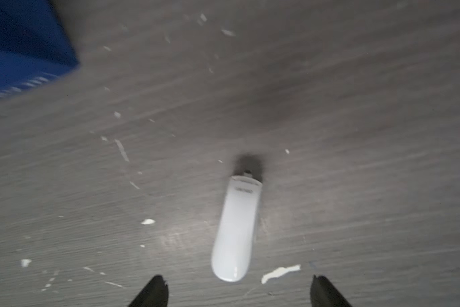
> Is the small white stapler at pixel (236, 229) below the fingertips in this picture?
No.
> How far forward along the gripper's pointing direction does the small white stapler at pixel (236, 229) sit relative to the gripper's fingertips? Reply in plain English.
Looking down the gripper's axis, the fingertips are behind the small white stapler at pixel (236, 229) by 1.7 in.
